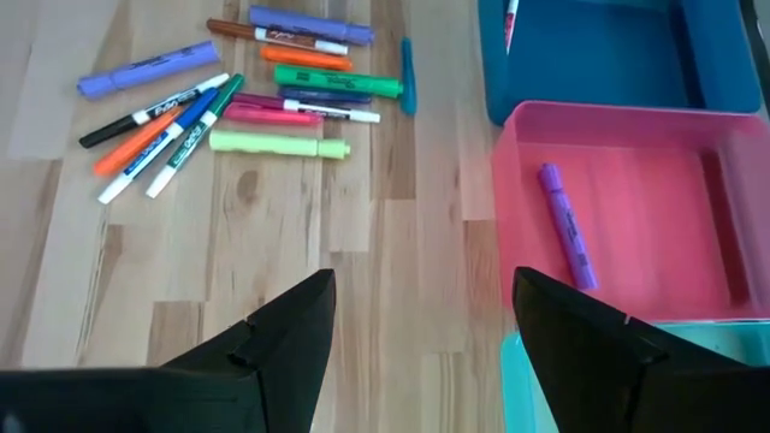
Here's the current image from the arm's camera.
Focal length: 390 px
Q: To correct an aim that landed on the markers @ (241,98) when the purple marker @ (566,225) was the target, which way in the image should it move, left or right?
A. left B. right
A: B
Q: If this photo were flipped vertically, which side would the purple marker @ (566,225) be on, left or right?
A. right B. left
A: A
